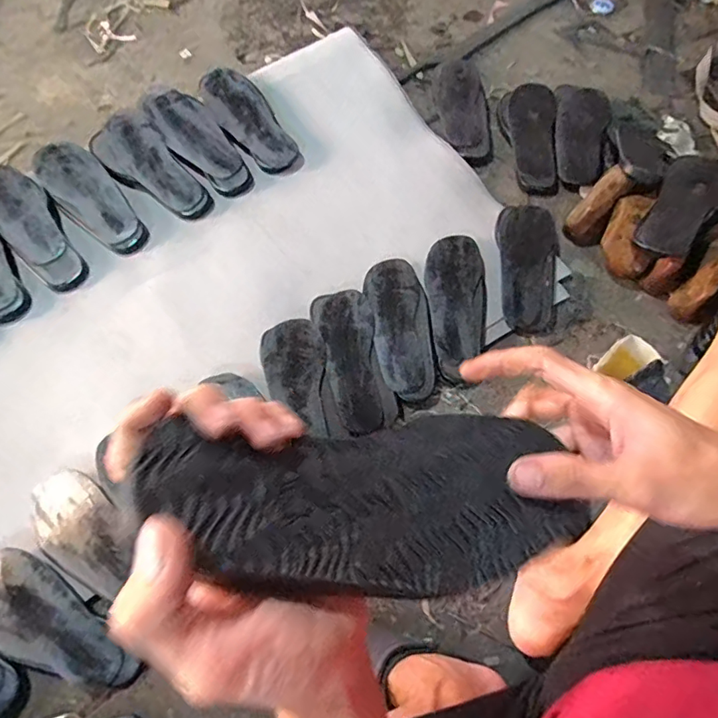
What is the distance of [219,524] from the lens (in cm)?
20.0

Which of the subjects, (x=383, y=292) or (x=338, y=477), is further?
(x=383, y=292)

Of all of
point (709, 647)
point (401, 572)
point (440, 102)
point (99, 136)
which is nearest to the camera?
point (401, 572)

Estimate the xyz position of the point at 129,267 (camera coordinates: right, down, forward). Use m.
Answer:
(-0.387, -0.154, 0.839)

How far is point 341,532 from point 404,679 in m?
0.42

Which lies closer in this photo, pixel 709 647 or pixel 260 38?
pixel 709 647

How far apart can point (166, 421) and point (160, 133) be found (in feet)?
2.86

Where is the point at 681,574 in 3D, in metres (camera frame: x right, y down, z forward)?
(0.284, 0.190, 0.438)

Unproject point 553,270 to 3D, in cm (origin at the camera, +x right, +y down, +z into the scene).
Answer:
(32.5, -14.8, 83.1)

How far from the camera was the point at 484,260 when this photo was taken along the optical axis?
2.730ft

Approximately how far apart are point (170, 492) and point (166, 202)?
0.81 metres

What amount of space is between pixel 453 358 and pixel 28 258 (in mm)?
710

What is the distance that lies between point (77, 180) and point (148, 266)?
214mm

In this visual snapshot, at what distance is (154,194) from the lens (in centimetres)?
88.6

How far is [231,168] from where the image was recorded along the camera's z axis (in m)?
0.91

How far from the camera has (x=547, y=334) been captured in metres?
0.80

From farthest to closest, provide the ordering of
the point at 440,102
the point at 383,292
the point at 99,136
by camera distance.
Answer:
the point at 440,102
the point at 99,136
the point at 383,292

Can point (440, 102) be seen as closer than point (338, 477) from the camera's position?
No

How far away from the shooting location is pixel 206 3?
1.14m

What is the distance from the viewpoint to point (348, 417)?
703mm

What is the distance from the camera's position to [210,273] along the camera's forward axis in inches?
32.55

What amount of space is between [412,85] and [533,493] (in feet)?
3.29

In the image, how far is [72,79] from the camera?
103.0 centimetres
